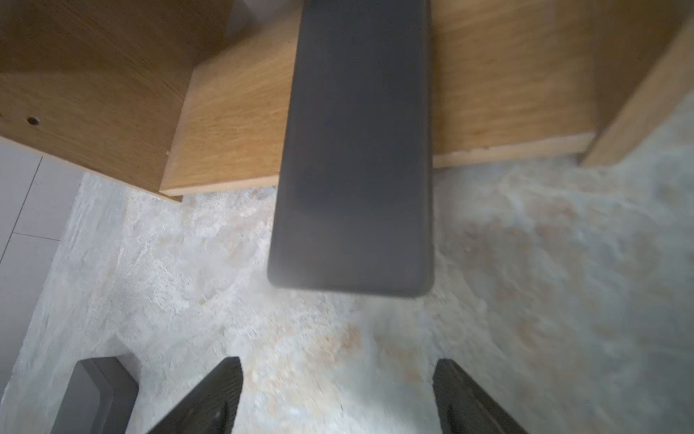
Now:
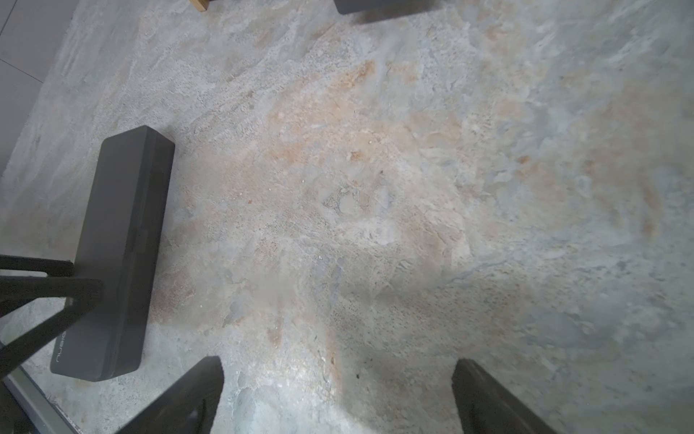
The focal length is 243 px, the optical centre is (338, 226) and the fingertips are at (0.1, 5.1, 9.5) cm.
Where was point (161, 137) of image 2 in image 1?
[123, 374]
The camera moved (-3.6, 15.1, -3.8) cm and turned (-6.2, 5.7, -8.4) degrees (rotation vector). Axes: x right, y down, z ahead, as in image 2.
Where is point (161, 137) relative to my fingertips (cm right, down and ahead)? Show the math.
In image 1: (123, 374)
Lens distortion: small
Corrected for the turn = (123, 374) rotated by (6.2, -5.7, 8.4) degrees = (70, 318)
Shift in y = 318 - 137 = 181 px
Pixels from centre = 318 - 226 = 92 px
Depth = (focal length * move down - pixels from centre * move ahead) / shift = (243 * 15.1 - 92 * (-3.8)) / 181 = (3669.3 - (-349.6)) / 181 = 4018.9 / 181 = 22.2 cm
Right of the camera ≈ -16.1 cm
Down from the camera ≈ -7.6 cm
Offset = (right, down, depth) - fingertips = (-16.1, -7.6, 22.2) - (0.1, 5.1, 9.5) = (-16.2, -12.7, 12.7) cm
Between the fingers? no
